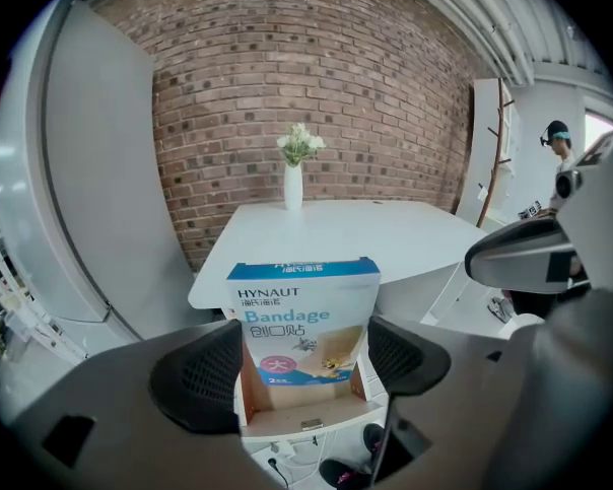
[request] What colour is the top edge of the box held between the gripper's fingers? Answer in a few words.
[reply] Blue
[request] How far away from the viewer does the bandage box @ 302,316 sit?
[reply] 7.9 centimetres
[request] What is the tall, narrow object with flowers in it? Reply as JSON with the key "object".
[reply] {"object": "vase"}
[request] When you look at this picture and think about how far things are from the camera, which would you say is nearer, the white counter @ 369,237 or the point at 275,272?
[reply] the point at 275,272
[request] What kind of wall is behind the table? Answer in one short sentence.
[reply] The wall behind the table is made of reddish-brown bricks.
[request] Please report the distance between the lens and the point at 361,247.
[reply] 39.8 centimetres
